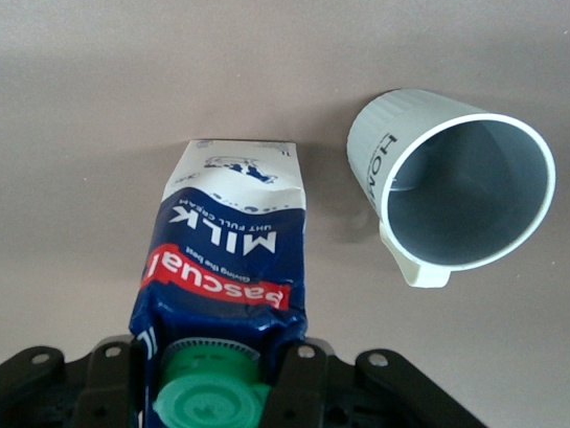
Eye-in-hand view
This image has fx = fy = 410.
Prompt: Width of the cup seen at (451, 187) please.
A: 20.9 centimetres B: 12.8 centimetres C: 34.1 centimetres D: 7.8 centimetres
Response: D

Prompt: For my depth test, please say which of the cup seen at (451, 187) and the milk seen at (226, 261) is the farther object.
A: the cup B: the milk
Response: A

